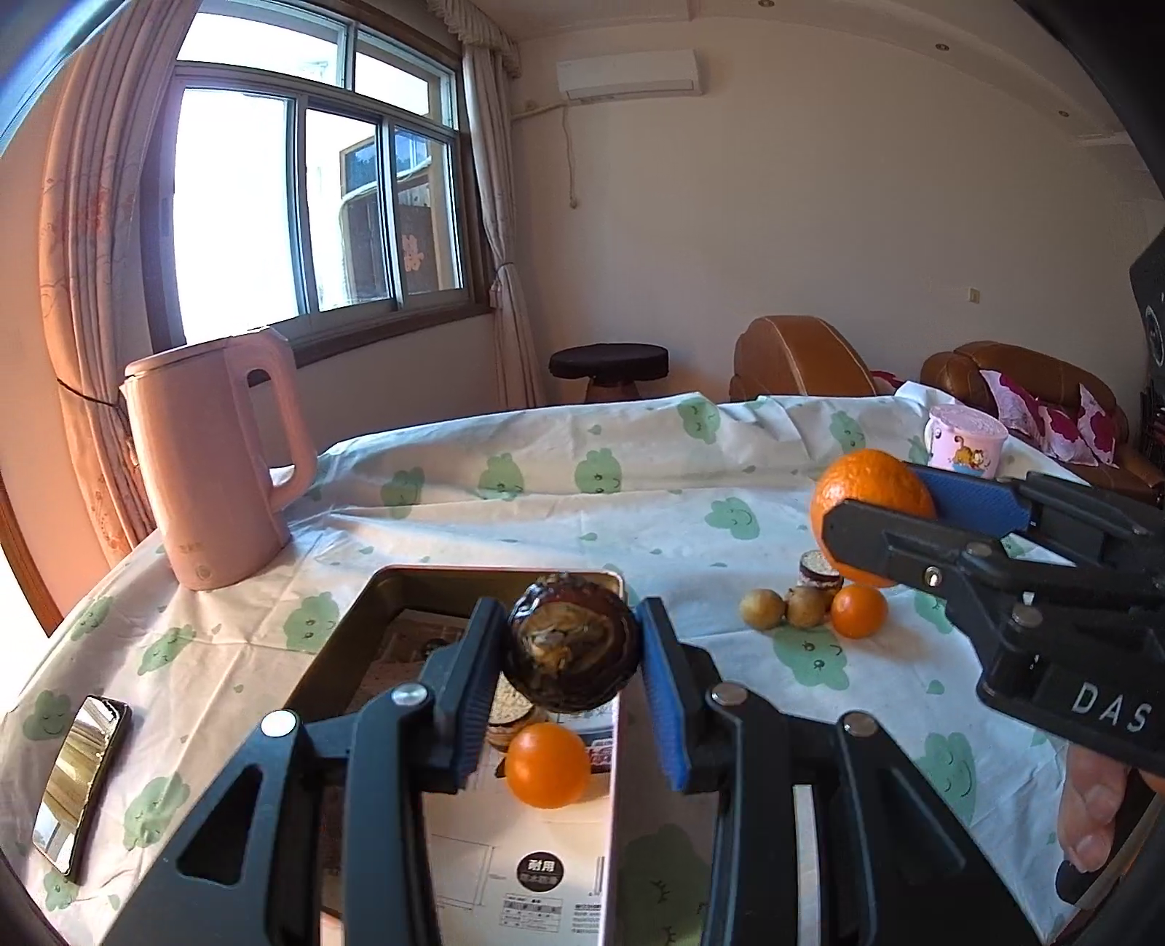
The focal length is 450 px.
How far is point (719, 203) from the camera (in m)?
1.940
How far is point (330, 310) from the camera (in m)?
1.275
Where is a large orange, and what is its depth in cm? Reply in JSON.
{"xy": [871, 477], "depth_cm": 10.9}
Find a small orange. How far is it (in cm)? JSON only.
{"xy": [547, 763], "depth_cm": 15.0}
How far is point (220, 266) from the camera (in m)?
0.845
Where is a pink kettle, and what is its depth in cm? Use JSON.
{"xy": [216, 501], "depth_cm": 29.6}
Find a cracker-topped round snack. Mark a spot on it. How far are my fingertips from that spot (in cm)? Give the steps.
Where the fingertips would meet: at (568, 613), depth: about 13.1 cm
Cracker-topped round snack: at (576, 642), depth: about 10.0 cm
Forward = object depth - fingertip depth = 10.0 - 13.1 = -3.1 cm
Right of the fingertips: about 0.2 cm
Down from the fingertips: about -0.1 cm
Straight-line distance = sqrt(forward^2 + right^2 + down^2) = sqrt((-3.1)^2 + 0.2^2 + (-0.1)^2) = 3.1 cm
